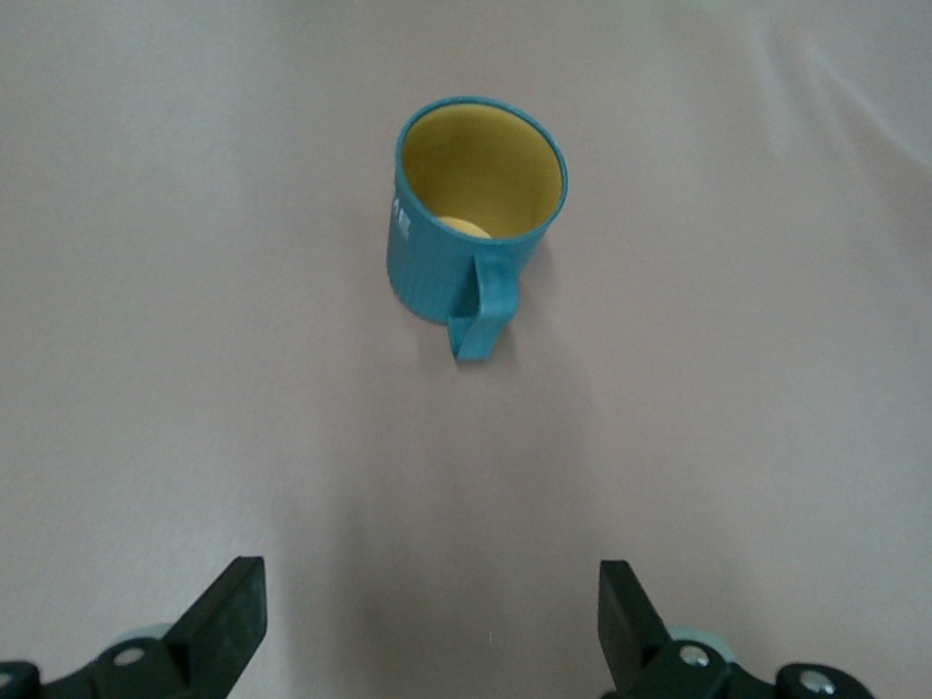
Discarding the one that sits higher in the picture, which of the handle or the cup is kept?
the handle
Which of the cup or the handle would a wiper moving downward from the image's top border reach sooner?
the cup
